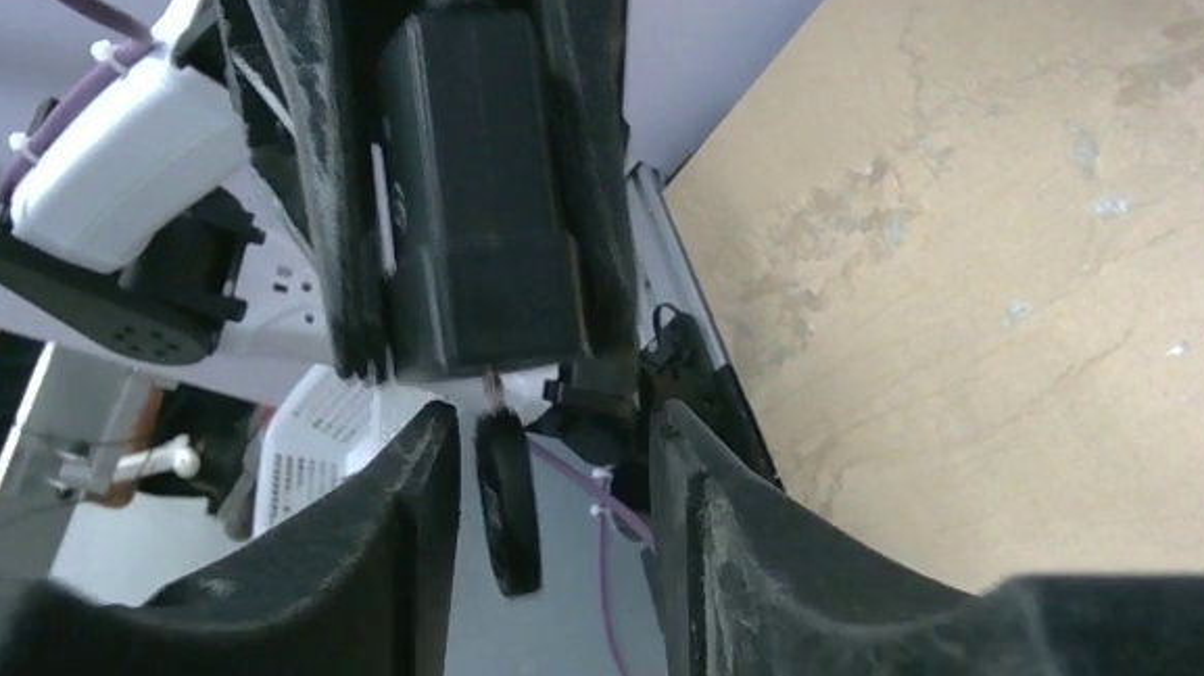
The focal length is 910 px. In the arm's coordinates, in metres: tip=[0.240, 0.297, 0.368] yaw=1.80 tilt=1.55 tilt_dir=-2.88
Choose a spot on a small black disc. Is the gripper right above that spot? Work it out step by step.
Small black disc: pixel (510, 514)
Going straight down, the gripper lands at: (555, 415)
Gap right in the picture ≈ 0.006 m (measured in the arm's xy plane; from this camera angle, the point appears left of the landing spot)
Gap up in the picture ≈ -0.022 m
Picture right, in the arm's axes = (cos(yaw), sin(yaw)) = (cos(1.80), sin(1.80)) = (-0.227, 0.974)
Picture up, in the arm's axes = (-sin(yaw), cos(yaw)) = (-0.974, -0.227)
Move = gap right × picture right + gap up × picture up = 0.006 × (-0.227, 0.974) + (-0.022) × (-0.974, -0.227) = (0.020, 0.011) m
Target = tip + move = (0.240, 0.297) + (0.020, 0.011) = (0.260, 0.308) m
Length of the move = √(0.020² + 0.011²) = 0.023 m
Lined up (within 0.02 m)? 0.023 ≥ 0.02, so no
